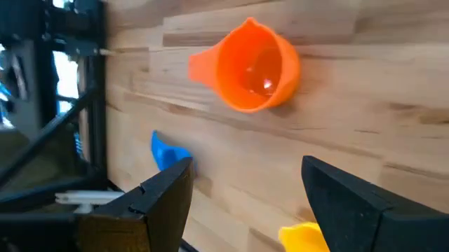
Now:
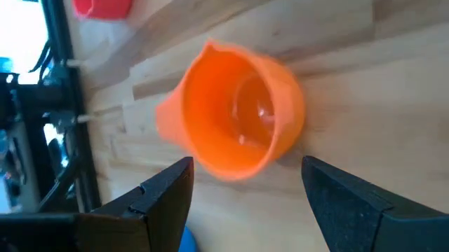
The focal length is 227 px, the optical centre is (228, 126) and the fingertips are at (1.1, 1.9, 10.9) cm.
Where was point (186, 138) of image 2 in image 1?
[216, 80]
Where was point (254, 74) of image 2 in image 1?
[272, 47]
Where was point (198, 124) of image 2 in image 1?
[226, 73]
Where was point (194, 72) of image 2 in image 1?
[233, 36]
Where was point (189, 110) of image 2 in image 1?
[221, 63]
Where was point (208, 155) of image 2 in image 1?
[229, 94]
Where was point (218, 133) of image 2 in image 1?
[237, 82]
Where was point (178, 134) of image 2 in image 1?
[209, 77]
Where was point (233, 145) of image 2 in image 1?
[244, 93]
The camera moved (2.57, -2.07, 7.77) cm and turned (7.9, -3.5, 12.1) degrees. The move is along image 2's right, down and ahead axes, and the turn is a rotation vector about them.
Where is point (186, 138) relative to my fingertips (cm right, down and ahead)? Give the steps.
In image 1: (216, 80)
Lens distortion: small
Without the rotation = (216, 80) rotated by (-7.9, 3.5, -12.1) degrees = (224, 114)
Shift in x = 224 - 186 = 38 px
Pixels from centre = 224 - 228 = -4 px
Depth = (focal length × move right - pixels from centre × move ahead) / shift = (227 × 2.57 - (-4) × 7.77) / 38 = (583.39 - (-31.08)) / 38 = 614.47 / 38 = 16.2 cm
Right of the camera = (x - centre x) × depth / focal length = (186 - 228) × 16.2 / 227 = -3.0 cm
Down from the camera = (y - centre y) × depth / focal length = (138 - 126) × 16.2 / 227 = 0.9 cm
Offset = (right, down, depth) - fingertips = (-3.0, 0.9, 16.2) - (1.1, 1.9, 10.9) = (-4.1, -1.0, 5.3) cm
Between the fingers? no
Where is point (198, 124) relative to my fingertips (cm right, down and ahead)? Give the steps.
In image 1: (226, 73)
Lens distortion: small
Without the rotation = (226, 73) rotated by (-7.9, 3.5, -12.1) degrees = (232, 105)
Shift in x = 232 - 198 = 34 px
Pixels from centre = 232 - 228 = 4 px
Depth = (focal length × move right - pixels from centre × move ahead) / shift = (227 × 2.57 - 4 × 7.77) / 34 = (583.39 - 31.08) / 34 = 552.31 / 34 = 16.2 cm
Right of the camera = (x - centre x) × depth / focal length = (198 - 228) × 16.2 / 227 = -2.1 cm
Down from the camera = (y - centre y) × depth / focal length = (124 - 126) × 16.2 / 227 = -0.1 cm
Offset = (right, down, depth) - fingertips = (-2.1, -0.1, 16.2) - (1.1, 1.9, 10.9) = (-3.2, -2.0, 5.3) cm
Between the fingers? no
